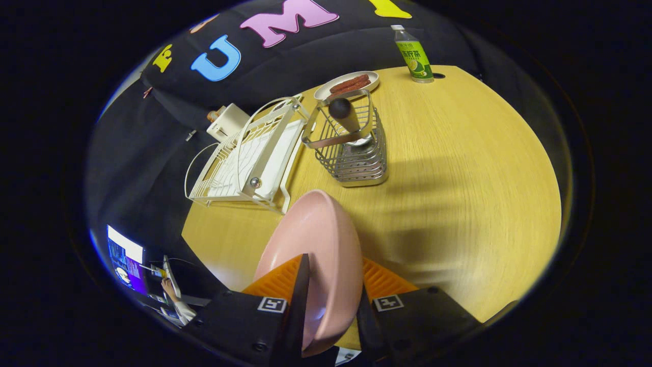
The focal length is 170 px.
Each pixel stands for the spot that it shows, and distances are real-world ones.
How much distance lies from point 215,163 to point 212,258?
1.674ft

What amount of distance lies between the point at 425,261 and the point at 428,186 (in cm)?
10.3

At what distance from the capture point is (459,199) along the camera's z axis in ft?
0.49

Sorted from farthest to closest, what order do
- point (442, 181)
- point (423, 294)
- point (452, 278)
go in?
1. point (442, 181)
2. point (452, 278)
3. point (423, 294)

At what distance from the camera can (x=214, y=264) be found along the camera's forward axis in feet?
1.02

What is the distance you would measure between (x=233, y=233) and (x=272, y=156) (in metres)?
0.23

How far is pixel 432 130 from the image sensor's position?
21.4 cm

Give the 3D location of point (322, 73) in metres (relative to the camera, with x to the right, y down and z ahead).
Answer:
(-0.031, -0.547, 0.516)

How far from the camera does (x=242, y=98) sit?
0.64 meters

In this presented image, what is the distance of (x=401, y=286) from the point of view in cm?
8.0

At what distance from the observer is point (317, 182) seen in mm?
285

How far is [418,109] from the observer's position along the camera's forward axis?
0.816 ft

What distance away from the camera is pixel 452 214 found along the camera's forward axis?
148 mm

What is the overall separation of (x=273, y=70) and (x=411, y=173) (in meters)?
0.72

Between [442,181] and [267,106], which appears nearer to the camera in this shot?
[442,181]

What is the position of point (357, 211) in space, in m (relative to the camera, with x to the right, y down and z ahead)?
(0.037, 0.032, 0.218)

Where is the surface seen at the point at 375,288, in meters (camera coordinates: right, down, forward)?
(0.027, 0.069, 0.082)

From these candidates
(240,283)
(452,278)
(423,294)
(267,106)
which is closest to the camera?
(423,294)

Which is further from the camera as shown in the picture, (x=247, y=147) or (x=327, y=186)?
(x=247, y=147)

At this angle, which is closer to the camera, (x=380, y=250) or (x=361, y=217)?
(x=380, y=250)

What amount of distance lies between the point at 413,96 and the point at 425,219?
303mm

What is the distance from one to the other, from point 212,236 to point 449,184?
0.55m

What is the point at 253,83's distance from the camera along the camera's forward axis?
0.56 m
